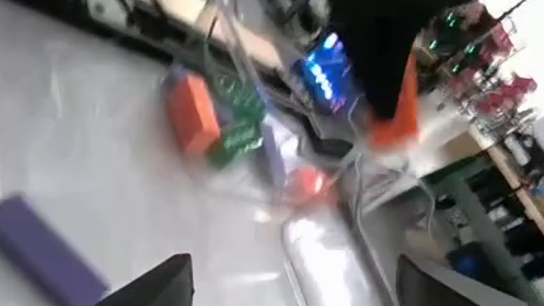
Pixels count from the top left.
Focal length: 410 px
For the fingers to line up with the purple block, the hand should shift 12.5 cm left.
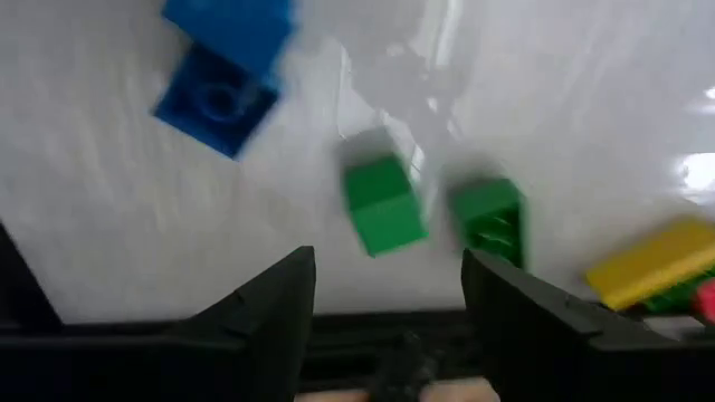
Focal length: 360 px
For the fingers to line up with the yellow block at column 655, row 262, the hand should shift 17.9 cm right.
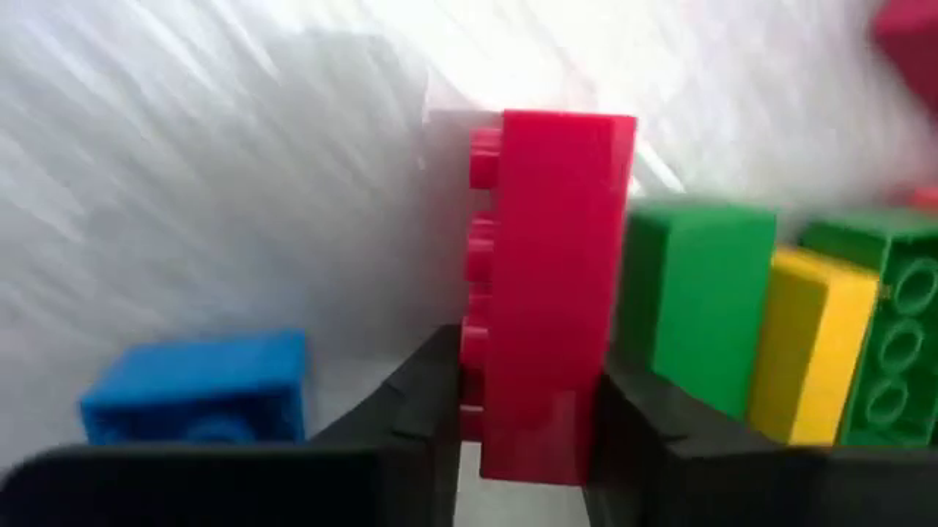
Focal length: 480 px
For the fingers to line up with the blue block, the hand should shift 5.6 cm left.
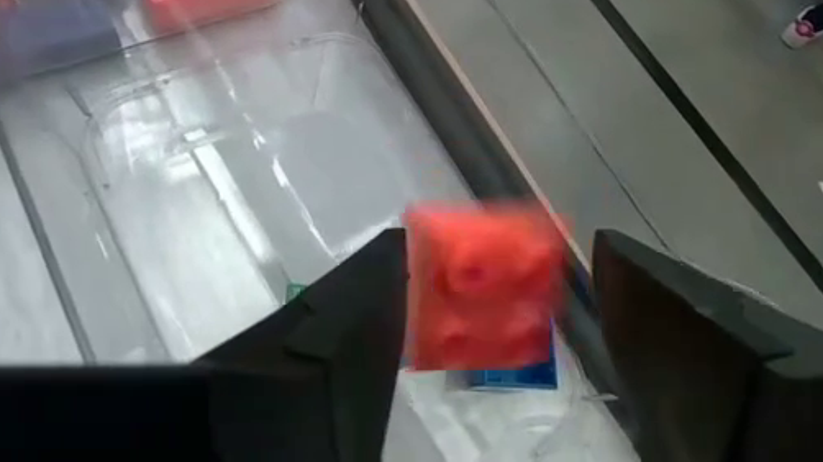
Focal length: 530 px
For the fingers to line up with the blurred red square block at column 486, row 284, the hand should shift 0.3 cm left.
